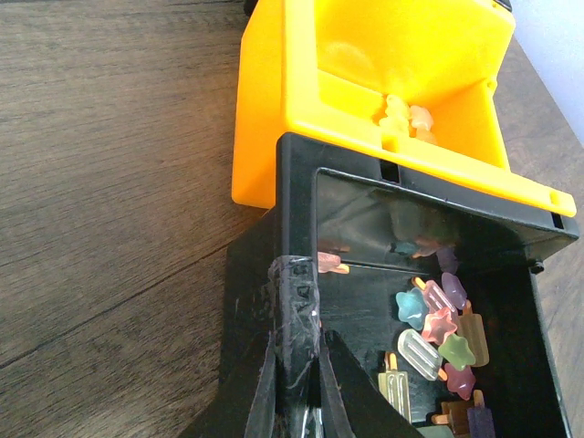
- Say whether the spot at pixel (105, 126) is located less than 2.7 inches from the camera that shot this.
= Nope
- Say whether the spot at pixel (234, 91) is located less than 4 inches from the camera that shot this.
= Nope
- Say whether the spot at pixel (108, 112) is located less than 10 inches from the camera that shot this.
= Yep
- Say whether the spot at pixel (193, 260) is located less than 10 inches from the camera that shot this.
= Yep
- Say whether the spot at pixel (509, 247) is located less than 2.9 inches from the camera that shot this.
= Nope
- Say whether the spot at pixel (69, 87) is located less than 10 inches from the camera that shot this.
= Yep
